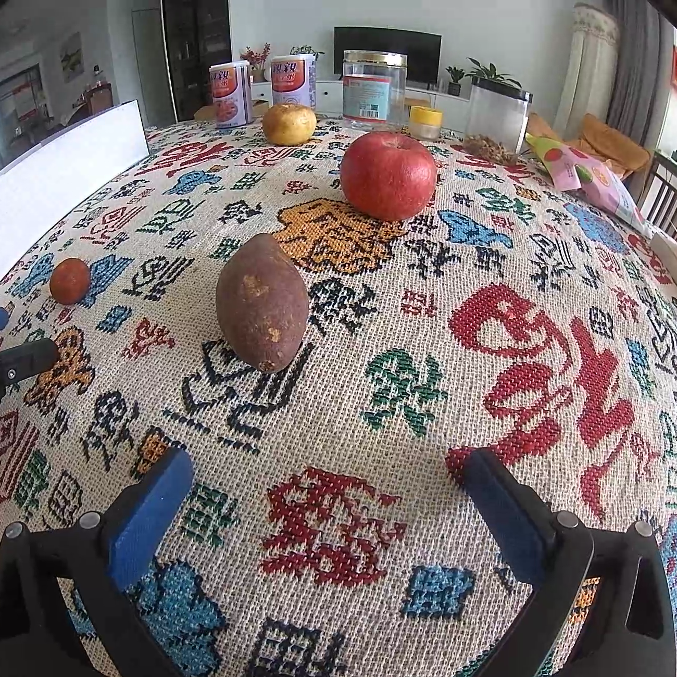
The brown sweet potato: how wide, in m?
0.036m
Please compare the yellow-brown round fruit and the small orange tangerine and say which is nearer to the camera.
the small orange tangerine
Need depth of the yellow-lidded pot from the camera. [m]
0.324m
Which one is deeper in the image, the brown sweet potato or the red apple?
the red apple
